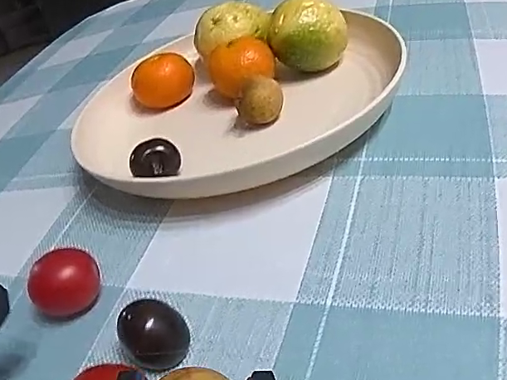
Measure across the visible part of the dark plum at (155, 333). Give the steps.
Real span ~ 2.4 cm
Endpoints: (120, 345), (186, 323)
Span in pixels = sqrt((186 - 120)**2 + (345 - 323)**2) = 70 px
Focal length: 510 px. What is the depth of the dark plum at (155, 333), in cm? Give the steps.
Distance from the camera = focal length * real span / span in pixels = 510 * 2.4 / 70 = 17.5 cm
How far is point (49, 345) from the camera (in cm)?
21.3
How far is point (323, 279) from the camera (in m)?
0.186
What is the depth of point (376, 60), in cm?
26.9
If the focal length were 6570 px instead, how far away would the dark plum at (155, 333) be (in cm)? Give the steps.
Distance from the camera = focal length * real span / span in pixels = 6570 * 2.4 / 70 = 225.3 cm
